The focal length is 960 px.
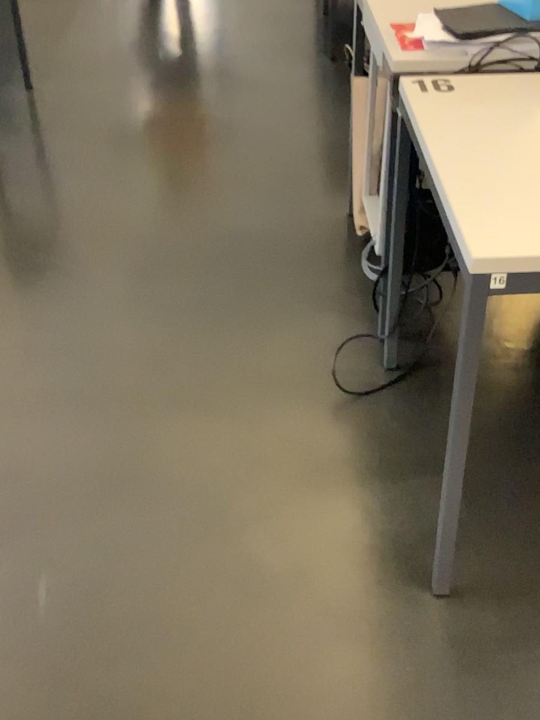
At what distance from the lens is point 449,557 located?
1.84m

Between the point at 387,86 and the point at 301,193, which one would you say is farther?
the point at 301,193

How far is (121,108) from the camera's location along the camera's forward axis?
4.06 m

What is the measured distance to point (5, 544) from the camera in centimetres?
196

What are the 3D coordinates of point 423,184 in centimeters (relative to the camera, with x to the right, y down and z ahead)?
(27, -31, 172)

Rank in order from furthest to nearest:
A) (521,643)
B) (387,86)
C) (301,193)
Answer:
(301,193), (387,86), (521,643)

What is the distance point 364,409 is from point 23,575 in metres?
0.88

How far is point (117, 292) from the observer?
9.20 ft

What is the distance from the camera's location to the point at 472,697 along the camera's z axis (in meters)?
1.62

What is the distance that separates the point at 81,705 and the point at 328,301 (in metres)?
1.43

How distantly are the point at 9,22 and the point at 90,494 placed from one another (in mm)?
2768

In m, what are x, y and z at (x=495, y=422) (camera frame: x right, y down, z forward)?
(0.53, 0.15, 2.24)

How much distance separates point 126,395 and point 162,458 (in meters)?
0.27

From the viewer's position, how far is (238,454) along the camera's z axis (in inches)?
86.0

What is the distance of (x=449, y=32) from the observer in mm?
2283

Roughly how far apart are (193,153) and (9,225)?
0.81 meters

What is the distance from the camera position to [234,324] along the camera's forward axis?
2649mm

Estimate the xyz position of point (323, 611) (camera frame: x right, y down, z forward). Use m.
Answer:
(0.10, 0.47, 1.79)

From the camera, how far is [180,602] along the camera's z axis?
182 centimetres

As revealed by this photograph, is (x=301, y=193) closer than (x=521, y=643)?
No

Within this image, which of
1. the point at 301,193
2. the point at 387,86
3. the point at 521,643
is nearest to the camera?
the point at 521,643

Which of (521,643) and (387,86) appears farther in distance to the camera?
(387,86)

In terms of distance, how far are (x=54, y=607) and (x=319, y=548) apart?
53cm
